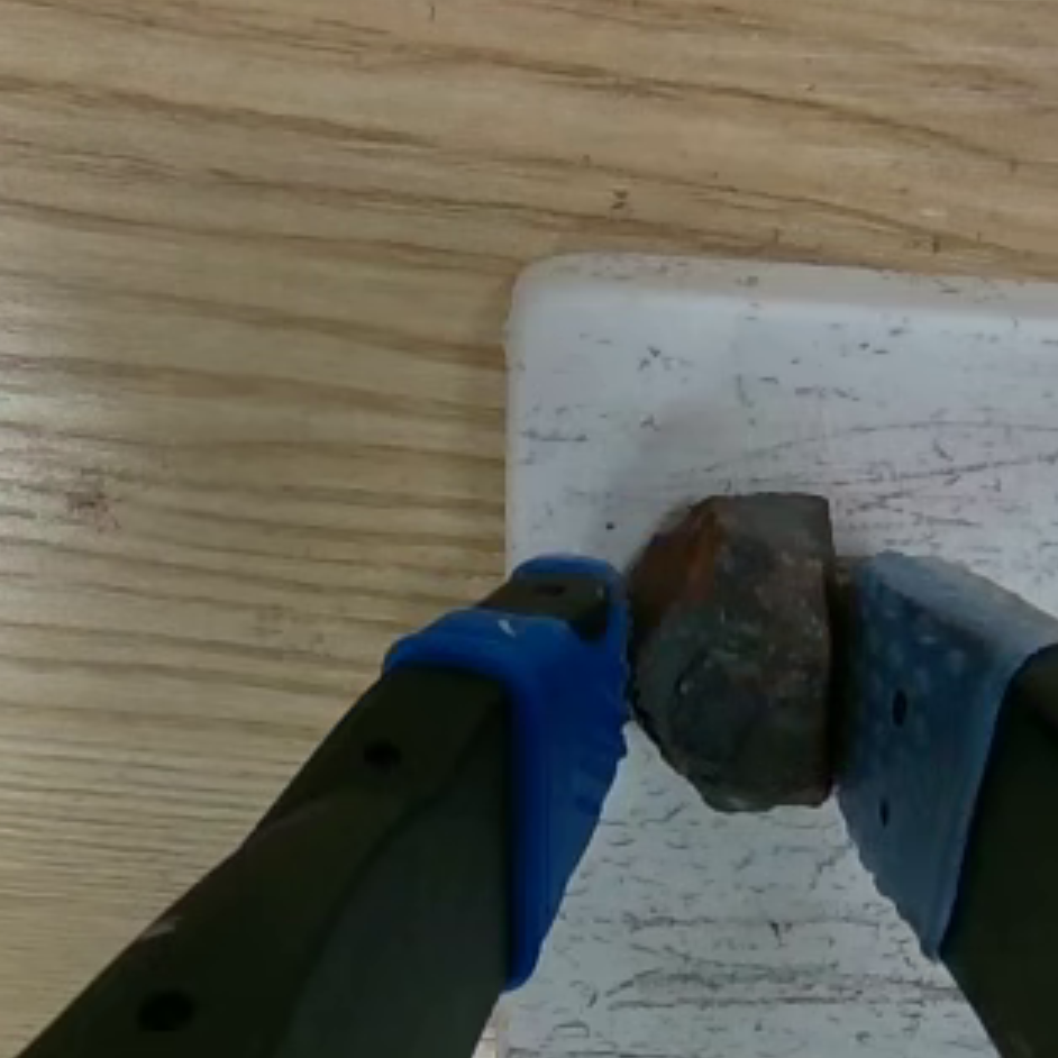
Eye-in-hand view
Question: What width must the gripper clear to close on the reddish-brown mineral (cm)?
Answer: 2.0 cm

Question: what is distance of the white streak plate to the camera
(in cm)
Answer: 13.9 cm

